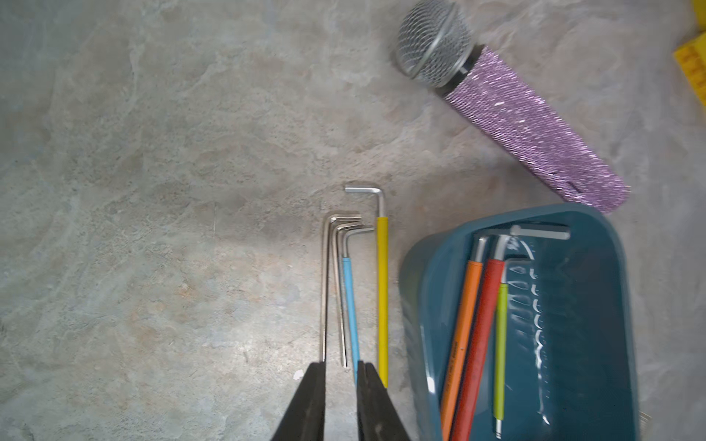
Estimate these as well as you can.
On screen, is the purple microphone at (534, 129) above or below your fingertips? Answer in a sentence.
The purple microphone at (534, 129) appears above the fingertips in the picture.
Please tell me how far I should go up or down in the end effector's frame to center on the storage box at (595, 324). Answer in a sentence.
In the gripper's frame, the vertical correction needed to align with the storage box at (595, 324) is 70 mm down.
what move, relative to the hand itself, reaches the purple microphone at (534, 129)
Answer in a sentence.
That's 157 mm to the right, 62 mm up and 154 mm forward.
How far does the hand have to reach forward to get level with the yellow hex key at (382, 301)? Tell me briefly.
98 mm ahead.
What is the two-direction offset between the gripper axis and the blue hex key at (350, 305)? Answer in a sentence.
The sideways and vertical offset from the gripper's axis to the blue hex key at (350, 305) is 4 mm to the right and 62 mm down.
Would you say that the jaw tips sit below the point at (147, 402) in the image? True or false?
False.
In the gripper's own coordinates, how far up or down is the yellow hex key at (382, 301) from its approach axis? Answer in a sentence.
In gripper coordinates, the vertical correction needed to align with the yellow hex key at (382, 301) is 61 mm down.
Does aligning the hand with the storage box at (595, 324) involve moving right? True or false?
true
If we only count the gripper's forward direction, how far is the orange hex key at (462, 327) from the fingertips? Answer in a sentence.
I'd say 96 mm.
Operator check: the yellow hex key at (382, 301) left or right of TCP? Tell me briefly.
Right!
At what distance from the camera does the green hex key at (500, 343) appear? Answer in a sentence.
It's roughly 233 mm from the lens.
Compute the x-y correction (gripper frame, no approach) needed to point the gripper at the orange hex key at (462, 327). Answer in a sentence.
The sideways and vertical offset from the gripper's axis to the orange hex key at (462, 327) is 104 mm to the right and 89 mm down.
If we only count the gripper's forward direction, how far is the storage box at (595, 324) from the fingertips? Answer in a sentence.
The storage box at (595, 324) is 83 mm ahead.
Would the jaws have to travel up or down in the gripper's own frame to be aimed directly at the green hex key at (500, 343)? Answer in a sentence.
For pointing at the green hex key at (500, 343), the required vertical shift in the gripper frame is down.
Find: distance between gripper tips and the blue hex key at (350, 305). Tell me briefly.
113 mm.
